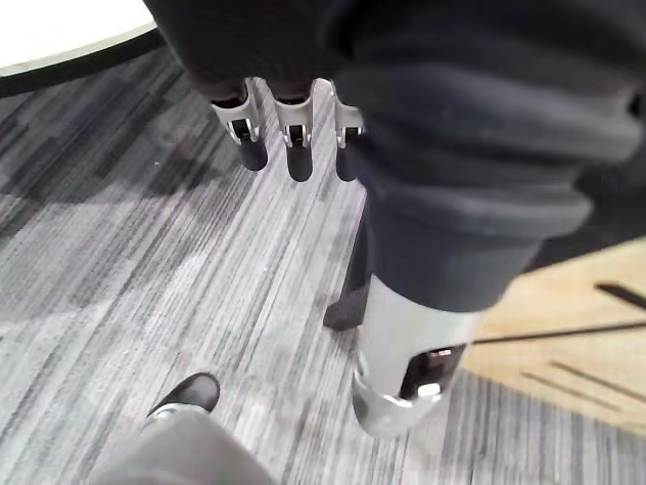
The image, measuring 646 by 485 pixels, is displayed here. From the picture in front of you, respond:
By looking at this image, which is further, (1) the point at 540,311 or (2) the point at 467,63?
(1) the point at 540,311

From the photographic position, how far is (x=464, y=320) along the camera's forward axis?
0.235ft

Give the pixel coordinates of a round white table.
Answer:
[57,26]

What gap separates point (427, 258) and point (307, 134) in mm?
114

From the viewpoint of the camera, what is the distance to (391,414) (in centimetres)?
10.3

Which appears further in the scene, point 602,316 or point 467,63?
point 602,316

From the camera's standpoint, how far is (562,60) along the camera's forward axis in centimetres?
4.2

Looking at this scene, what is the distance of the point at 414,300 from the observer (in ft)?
0.235

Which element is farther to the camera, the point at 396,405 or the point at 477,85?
the point at 396,405

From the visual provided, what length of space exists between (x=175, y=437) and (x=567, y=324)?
0.218 meters

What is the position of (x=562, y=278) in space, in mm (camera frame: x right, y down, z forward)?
(107, 16, 134)

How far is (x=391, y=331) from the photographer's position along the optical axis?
0.084 m

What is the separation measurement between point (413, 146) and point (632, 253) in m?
0.118

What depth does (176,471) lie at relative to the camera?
0.413 feet

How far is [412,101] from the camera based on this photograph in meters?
0.049

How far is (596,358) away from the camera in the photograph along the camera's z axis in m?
0.187

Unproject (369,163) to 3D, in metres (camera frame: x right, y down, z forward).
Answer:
(0.010, -0.017, 0.065)

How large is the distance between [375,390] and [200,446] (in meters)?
0.108
